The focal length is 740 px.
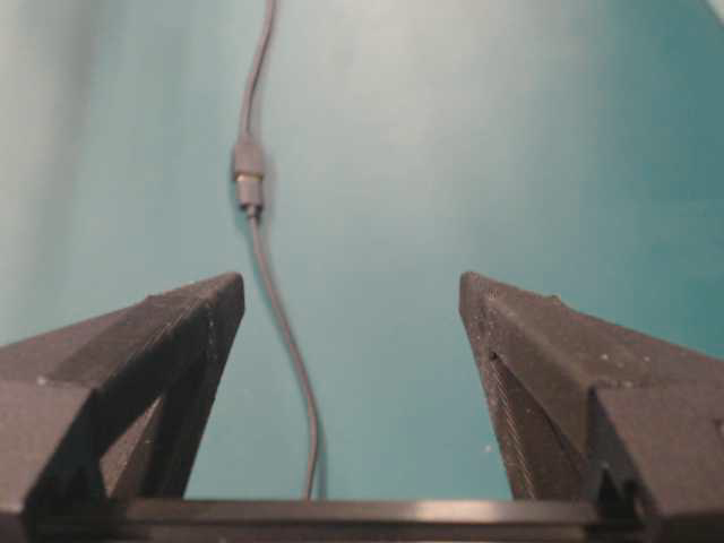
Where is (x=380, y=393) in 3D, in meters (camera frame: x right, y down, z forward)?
(0.011, 0.052, 0.343)

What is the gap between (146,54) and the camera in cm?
48.5

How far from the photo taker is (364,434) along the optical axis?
0.329 m

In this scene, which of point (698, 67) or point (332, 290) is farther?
point (698, 67)

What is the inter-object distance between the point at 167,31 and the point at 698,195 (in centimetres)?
36.0

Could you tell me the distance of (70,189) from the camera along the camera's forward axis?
1.328 feet

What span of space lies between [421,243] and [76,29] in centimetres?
28.4

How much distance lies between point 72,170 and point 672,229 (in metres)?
0.344

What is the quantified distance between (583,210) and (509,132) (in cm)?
7.4

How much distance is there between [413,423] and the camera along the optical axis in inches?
13.14

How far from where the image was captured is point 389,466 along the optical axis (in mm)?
320

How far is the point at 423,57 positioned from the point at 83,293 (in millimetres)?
281

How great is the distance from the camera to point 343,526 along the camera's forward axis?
0.224 ft

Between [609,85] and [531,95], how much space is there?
5.8cm

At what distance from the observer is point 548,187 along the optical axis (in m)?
0.439

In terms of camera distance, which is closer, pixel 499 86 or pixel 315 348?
pixel 315 348

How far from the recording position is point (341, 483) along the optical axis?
0.314 metres

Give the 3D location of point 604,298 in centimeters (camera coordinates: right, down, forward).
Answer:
(13.1, 0.9, 38.9)

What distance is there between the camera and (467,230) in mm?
411

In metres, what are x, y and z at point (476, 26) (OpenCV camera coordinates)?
(0.087, -0.185, 0.534)
